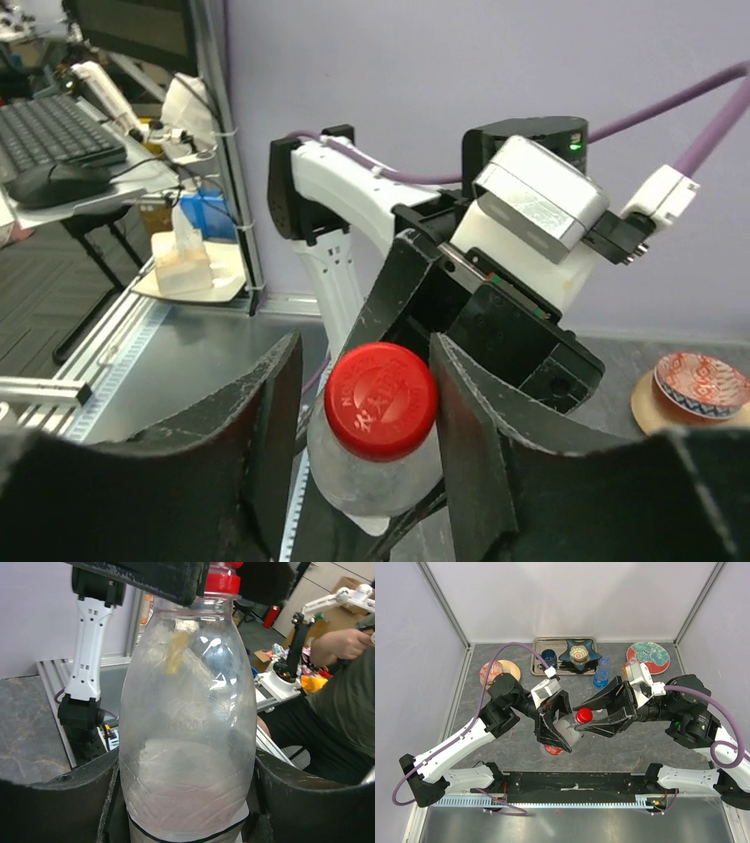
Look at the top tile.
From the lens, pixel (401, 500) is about 17.2 cm away.
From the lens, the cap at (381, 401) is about 12.2 cm away.
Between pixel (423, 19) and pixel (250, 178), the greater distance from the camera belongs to pixel (250, 178).
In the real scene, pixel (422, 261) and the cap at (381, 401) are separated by 8.8 cm, point to point.
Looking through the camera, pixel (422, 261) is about 19.7 cm away.
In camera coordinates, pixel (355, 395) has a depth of 12.2 cm.
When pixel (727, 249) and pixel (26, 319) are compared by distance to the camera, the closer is pixel (727, 249).
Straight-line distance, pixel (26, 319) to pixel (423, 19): 239.6 cm.
